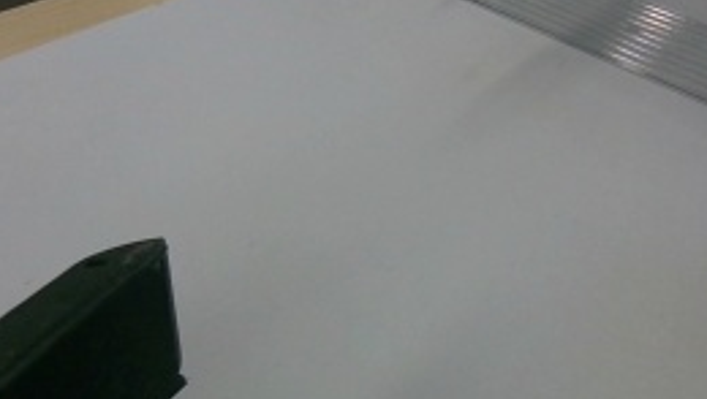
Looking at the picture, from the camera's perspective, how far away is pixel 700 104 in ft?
1.082

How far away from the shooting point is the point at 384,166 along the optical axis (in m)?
0.293

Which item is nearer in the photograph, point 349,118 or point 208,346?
point 208,346

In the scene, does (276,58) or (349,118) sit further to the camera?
(276,58)

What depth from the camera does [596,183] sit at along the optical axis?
0.935ft

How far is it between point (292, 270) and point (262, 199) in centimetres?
4.4

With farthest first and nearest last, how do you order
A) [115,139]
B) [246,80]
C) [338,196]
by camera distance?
[246,80], [115,139], [338,196]

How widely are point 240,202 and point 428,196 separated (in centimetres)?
8.6

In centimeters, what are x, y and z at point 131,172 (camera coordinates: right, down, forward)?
(-10.3, -1.3, 28.9)

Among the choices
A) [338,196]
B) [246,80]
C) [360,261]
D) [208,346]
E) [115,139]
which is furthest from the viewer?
[246,80]

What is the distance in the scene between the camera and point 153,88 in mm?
338

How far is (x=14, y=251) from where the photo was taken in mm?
254

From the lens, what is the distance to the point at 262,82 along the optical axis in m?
0.344

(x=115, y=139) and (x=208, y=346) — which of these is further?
(x=115, y=139)

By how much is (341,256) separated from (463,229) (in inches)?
2.23

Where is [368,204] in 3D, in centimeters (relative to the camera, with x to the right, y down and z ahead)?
(0.7, 0.3, 27.4)

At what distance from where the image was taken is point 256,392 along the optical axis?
20.9 centimetres

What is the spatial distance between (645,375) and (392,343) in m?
0.096

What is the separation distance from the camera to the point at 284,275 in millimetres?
245

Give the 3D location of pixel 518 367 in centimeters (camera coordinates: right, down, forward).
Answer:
(6.2, 6.3, 21.4)

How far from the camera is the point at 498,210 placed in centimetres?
27.2

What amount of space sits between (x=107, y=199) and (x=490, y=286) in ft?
0.570

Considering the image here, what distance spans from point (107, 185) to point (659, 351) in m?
0.249
